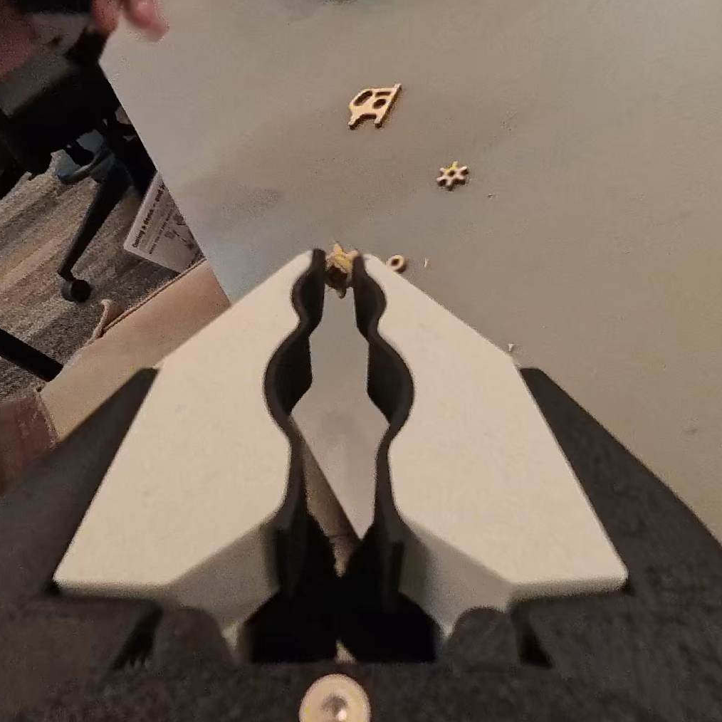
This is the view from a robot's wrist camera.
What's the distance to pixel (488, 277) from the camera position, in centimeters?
24.4 cm
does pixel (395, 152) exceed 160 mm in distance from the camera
Yes
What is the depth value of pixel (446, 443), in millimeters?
83 mm
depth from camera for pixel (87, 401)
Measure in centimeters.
34.1 cm
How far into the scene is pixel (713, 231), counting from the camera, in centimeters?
21.4 cm
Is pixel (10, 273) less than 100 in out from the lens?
Yes
